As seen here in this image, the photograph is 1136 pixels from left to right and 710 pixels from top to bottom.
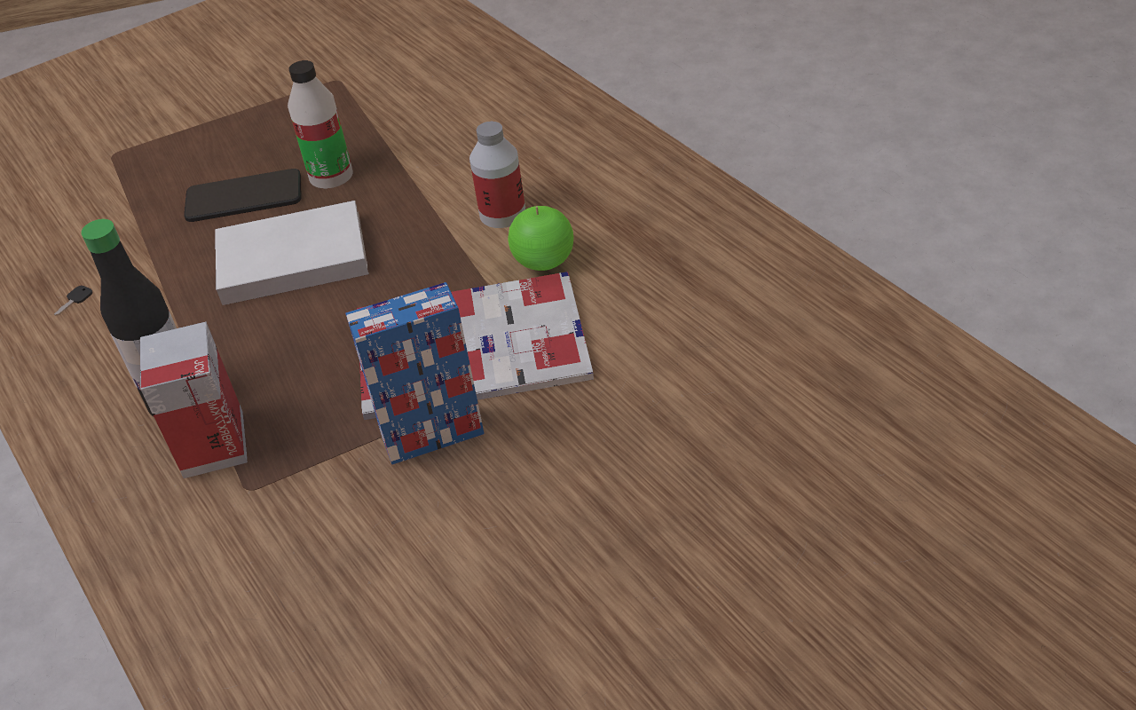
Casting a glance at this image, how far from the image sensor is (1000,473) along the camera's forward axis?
44.23 inches

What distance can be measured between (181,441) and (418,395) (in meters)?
0.238

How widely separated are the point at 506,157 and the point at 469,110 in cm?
27.5

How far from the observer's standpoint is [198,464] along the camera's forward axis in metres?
1.199

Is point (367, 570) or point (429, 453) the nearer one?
point (367, 570)

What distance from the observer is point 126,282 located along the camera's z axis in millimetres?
1160

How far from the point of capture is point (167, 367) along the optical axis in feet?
3.719

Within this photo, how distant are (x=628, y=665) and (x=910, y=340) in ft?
1.559

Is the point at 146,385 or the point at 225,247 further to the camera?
the point at 225,247

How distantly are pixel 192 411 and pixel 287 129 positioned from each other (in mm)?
611

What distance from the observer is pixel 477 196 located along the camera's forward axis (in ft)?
4.718

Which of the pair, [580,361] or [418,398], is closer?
[418,398]

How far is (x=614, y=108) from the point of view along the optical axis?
5.287 feet

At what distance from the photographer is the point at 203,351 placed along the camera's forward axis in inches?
45.08

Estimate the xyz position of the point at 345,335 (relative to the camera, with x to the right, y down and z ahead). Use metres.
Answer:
(-0.245, -0.022, 1.338)

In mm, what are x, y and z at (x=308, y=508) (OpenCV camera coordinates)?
(-250, 148, 1167)

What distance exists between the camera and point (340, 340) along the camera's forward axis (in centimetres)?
133.3

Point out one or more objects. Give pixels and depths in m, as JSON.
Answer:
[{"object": "phone", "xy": [242, 194], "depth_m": 1.531}, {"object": "key", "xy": [75, 297], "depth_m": 1.423}]
